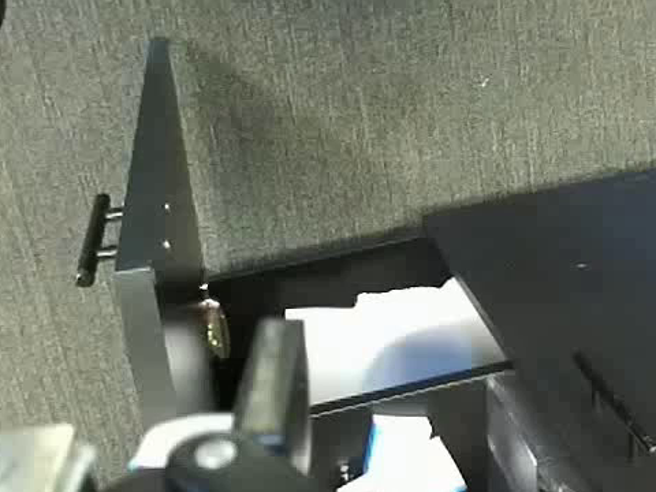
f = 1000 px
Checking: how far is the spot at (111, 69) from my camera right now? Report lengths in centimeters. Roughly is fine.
132 cm.
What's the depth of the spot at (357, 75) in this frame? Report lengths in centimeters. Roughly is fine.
135 cm.
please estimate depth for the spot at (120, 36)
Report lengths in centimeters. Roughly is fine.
130 cm.
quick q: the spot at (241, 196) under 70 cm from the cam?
No.
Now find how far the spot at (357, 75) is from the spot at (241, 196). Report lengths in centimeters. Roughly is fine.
23 cm.
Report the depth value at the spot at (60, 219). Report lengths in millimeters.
1381 mm.
